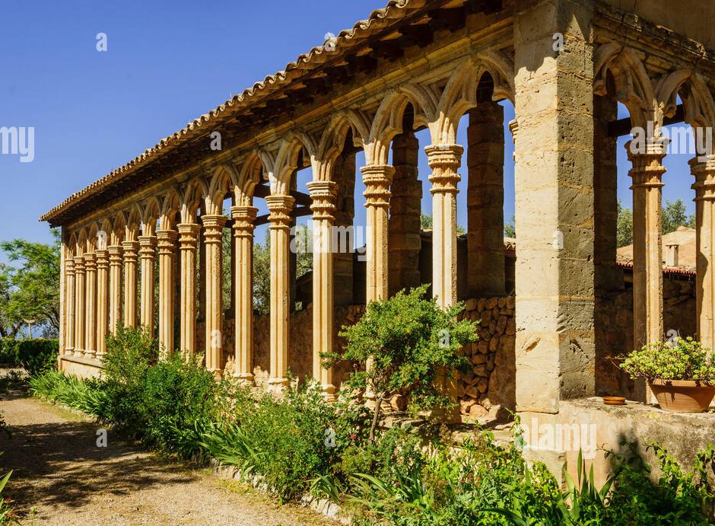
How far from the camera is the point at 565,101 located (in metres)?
5.61

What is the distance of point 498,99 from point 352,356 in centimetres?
285

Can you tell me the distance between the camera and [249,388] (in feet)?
30.1

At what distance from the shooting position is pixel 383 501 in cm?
563

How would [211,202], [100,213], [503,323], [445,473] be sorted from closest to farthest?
1. [445,473]
2. [503,323]
3. [211,202]
4. [100,213]

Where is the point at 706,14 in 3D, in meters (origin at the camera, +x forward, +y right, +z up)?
(7.18, 3.68, 2.62)

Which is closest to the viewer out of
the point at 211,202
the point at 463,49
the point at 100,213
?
the point at 463,49

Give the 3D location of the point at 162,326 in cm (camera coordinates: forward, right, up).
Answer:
(1278, -384, -126)

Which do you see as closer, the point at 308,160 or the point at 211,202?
the point at 308,160

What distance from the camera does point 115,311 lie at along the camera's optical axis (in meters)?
15.1

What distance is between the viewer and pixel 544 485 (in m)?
5.08

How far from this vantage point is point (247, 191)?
1018 centimetres

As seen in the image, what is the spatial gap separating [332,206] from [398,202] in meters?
2.67

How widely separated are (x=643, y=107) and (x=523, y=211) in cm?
189

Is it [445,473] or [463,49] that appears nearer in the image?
[445,473]

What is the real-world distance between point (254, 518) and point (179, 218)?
8548mm

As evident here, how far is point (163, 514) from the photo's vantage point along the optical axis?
6274 millimetres

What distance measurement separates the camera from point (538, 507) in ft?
15.3

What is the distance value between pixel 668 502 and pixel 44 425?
35.3 ft

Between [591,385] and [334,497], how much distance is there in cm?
261

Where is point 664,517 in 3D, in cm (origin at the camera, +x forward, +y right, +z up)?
(410, 188, -156)

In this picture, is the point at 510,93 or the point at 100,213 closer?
the point at 510,93

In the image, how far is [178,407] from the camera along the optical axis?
9.45 meters
